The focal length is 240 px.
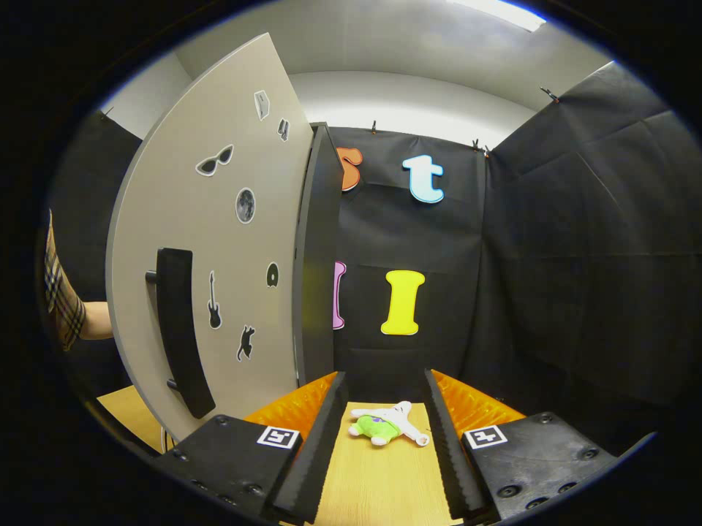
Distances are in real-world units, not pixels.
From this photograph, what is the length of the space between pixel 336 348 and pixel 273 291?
647 millimetres

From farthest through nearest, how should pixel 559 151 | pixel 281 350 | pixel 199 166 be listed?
pixel 559 151 > pixel 281 350 > pixel 199 166

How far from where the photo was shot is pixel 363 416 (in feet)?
1.769

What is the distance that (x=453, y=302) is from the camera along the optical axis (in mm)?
869

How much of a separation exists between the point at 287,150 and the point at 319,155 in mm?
113

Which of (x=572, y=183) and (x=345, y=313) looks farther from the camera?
(x=345, y=313)

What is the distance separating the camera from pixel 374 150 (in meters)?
0.902

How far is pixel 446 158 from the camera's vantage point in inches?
35.15

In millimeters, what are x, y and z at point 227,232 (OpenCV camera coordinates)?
(-128, -35, 215)

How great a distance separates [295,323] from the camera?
0.404 m

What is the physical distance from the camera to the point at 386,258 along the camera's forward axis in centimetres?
88.7

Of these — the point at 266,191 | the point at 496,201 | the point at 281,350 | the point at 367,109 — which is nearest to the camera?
the point at 266,191

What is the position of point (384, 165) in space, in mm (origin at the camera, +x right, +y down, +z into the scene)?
(127, -464, 897)

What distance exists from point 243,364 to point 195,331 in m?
0.099

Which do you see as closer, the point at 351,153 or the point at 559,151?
the point at 559,151

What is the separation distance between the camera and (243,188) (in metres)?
0.233

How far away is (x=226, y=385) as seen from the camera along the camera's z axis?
0.629ft

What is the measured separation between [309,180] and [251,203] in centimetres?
18.7

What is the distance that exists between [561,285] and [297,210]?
0.684 meters

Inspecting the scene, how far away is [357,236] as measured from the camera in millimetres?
891

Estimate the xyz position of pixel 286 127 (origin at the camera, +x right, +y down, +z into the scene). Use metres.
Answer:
(-0.110, -0.238, 0.301)

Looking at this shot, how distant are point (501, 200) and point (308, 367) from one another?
92.1cm

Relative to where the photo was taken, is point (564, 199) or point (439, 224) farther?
point (439, 224)
